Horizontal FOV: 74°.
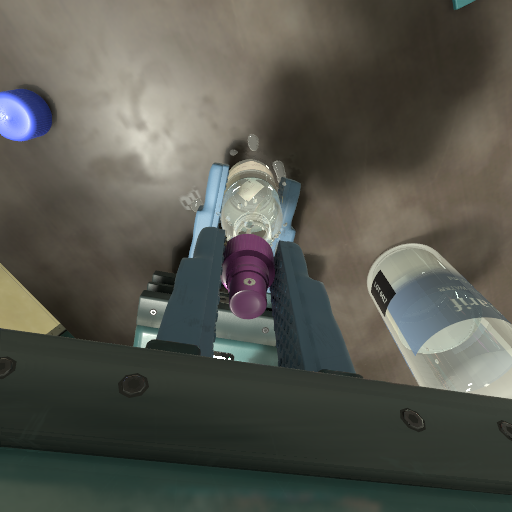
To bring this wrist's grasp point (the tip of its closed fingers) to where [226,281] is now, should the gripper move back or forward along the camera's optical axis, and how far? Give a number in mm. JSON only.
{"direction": "back", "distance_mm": 18}

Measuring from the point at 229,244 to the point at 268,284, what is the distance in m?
0.02

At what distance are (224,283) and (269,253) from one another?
23 mm

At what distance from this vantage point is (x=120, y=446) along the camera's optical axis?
4.7 centimetres

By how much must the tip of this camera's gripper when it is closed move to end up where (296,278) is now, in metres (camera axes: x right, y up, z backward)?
(0.018, -0.009, 0.030)

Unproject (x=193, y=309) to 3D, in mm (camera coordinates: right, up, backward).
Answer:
(-17, -15, -95)

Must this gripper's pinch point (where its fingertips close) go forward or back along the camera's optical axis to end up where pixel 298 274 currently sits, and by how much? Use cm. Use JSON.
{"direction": "back", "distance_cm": 2.8}

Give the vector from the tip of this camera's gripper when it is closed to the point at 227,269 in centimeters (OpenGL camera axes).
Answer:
(-0.8, -0.6, 1.5)

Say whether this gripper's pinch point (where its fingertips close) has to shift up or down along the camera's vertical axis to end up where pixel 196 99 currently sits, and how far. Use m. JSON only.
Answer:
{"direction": "up", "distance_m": 0.100}

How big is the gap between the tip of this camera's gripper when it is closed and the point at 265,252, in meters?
0.02

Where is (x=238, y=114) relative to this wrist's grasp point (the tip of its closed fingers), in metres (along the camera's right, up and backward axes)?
(-0.008, 0.092, -0.071)

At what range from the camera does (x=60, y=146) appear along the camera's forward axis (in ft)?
0.76

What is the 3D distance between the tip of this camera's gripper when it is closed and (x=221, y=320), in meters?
0.08

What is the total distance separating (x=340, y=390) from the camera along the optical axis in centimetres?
6.5

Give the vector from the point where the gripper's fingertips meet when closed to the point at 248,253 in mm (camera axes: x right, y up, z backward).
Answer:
(1, 0, 17)

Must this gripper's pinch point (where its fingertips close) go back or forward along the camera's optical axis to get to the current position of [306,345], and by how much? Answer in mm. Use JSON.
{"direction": "back", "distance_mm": 59}

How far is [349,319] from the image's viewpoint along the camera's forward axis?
0.31 meters

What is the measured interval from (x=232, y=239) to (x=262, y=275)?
25 millimetres

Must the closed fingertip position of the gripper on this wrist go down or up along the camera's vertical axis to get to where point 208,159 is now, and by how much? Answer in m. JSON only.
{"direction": "up", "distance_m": 0.066}

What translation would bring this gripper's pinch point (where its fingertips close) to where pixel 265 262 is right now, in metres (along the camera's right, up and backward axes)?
(0.008, -0.004, 0.015)
